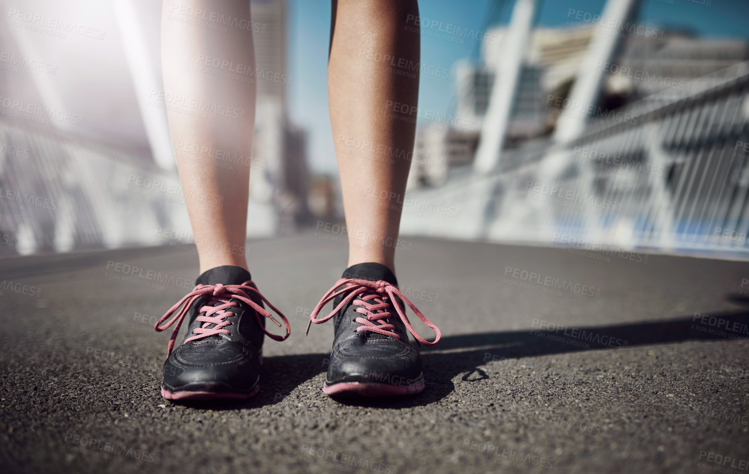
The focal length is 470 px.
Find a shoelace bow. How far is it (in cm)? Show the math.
Position in the image: (218, 310)
Opposite edges: (153, 325), (275, 307)
Size in the image = sqrt((275 - 153)**2 + (325 - 307)**2) = 123 px
Physical size ~ 13.1 cm
Depth = focal length * physical size / size in the image = 470 * 13.1 / 123 = 50.1 cm
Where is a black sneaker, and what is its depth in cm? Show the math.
Position in the image: (218, 338)
Opposite edges: (195, 398), (242, 268)
Size in the image = sqrt((242 - 195)**2 + (398 - 268)**2) = 138 px
Physical size ~ 13.8 cm
Depth = focal length * physical size / size in the image = 470 * 13.8 / 138 = 47.0 cm
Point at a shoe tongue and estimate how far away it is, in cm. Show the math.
Position in the image: (372, 276)
Opposite edges: (369, 262), (373, 338)
Size in the image = sqrt((373 - 369)**2 + (338 - 262)**2) = 76 px
Physical size ~ 8.5 cm
Depth = focal length * physical size / size in the image = 470 * 8.5 / 76 = 52.6 cm
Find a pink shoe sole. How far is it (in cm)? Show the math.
Position in the image: (209, 394)
Opposite edges: (162, 396), (259, 389)
Size in the image = sqrt((259 - 162)**2 + (396 - 389)**2) = 97 px
Physical size ~ 8.6 cm
Depth = focal length * physical size / size in the image = 470 * 8.6 / 97 = 41.7 cm
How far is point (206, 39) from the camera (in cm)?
52.8
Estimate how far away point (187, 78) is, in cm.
52.1
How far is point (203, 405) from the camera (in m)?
0.43
